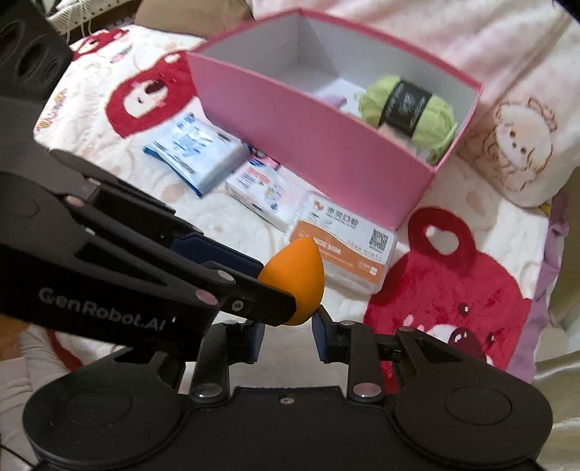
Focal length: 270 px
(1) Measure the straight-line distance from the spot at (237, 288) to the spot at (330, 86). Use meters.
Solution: 0.366 m
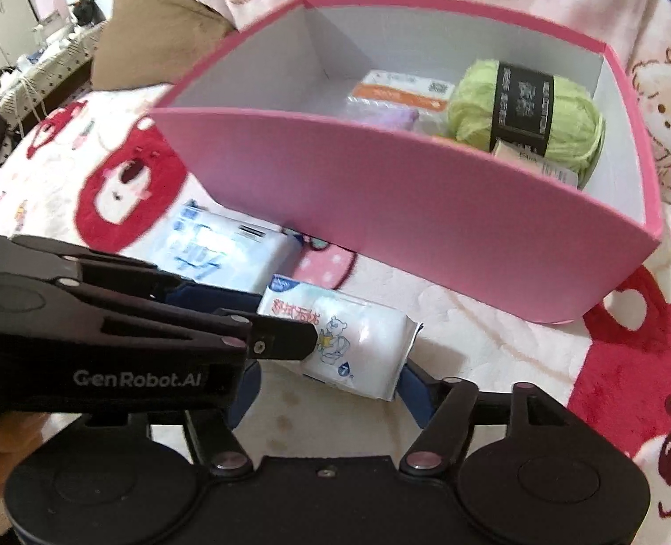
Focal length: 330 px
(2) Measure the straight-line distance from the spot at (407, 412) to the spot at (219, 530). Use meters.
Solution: 0.140 m
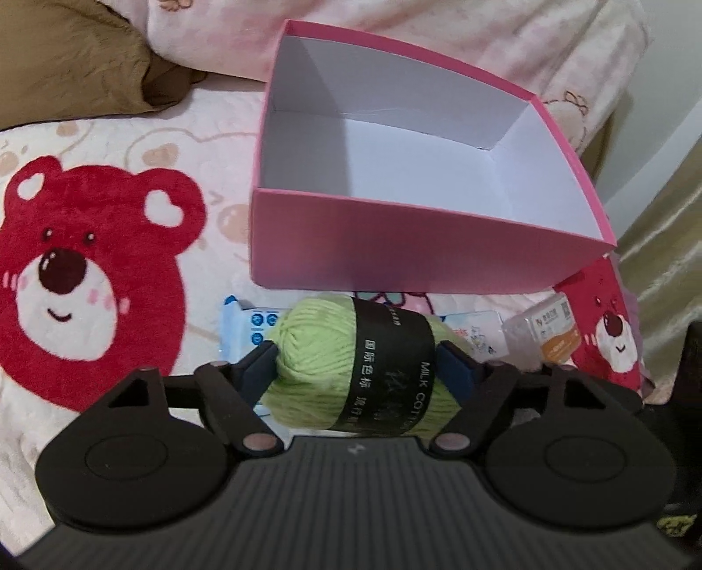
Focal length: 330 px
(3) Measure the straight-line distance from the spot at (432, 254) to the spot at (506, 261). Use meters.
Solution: 0.066 m
